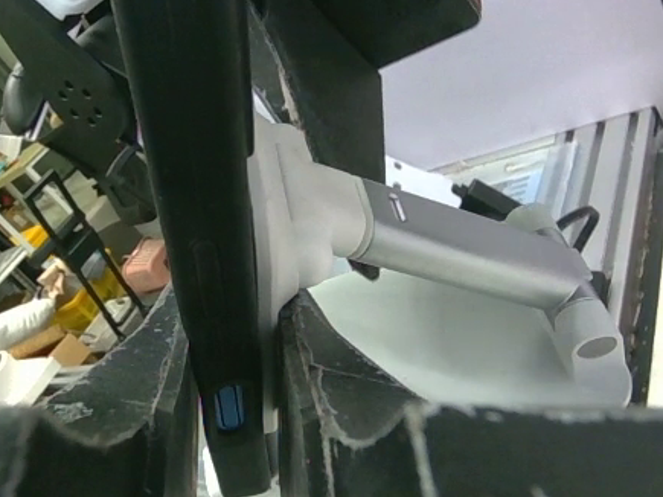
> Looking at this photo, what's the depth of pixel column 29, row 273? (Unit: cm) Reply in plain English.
It's 334.5 centimetres away.
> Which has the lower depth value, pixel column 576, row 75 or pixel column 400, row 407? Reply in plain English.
The closer one is pixel column 400, row 407.
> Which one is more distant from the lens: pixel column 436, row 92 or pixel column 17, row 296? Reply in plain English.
Pixel column 17, row 296, it's more distant.
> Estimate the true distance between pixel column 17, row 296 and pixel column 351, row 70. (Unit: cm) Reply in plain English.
Estimated: 361.1 centimetres.
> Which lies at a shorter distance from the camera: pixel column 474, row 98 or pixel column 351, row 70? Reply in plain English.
Pretty sure it's pixel column 351, row 70.
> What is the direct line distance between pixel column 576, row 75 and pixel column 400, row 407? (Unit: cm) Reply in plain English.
The distance is about 63.1 centimetres.
